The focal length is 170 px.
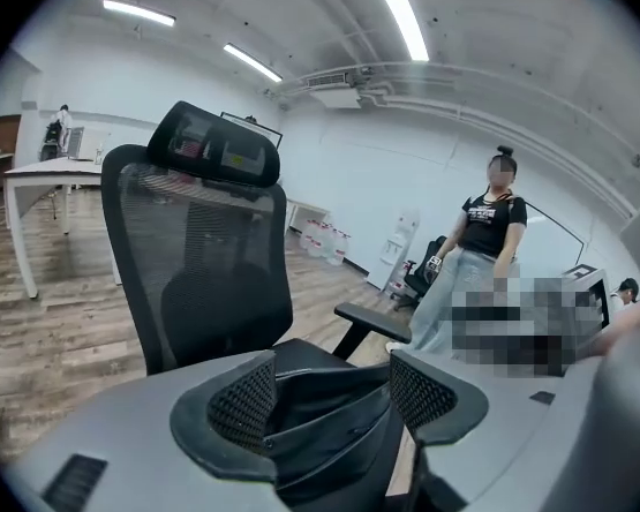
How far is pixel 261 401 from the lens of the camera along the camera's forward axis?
76 millimetres

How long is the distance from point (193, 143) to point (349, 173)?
322.2cm

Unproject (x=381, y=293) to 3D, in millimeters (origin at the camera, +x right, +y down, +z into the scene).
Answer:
(901, 557, 2446)

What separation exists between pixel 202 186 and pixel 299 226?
140.74 inches

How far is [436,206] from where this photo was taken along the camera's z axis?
224.3 centimetres

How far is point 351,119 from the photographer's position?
3120mm

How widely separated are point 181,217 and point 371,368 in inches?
19.57

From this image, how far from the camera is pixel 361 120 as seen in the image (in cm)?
297.7

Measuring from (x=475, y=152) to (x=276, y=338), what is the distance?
3339 millimetres

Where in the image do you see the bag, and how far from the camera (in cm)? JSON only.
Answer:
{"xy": [324, 420], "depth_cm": 21.5}

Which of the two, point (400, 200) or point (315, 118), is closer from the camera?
point (400, 200)

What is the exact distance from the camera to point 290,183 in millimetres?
4130

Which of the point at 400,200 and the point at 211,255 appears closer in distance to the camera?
the point at 211,255

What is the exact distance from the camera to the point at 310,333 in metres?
1.269

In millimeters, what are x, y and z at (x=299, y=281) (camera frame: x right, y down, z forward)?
(-237, 294, 1963)

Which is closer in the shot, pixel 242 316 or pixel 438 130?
pixel 242 316

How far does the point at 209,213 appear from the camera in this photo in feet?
1.299

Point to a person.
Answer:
(484, 247)

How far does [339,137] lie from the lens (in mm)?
3291
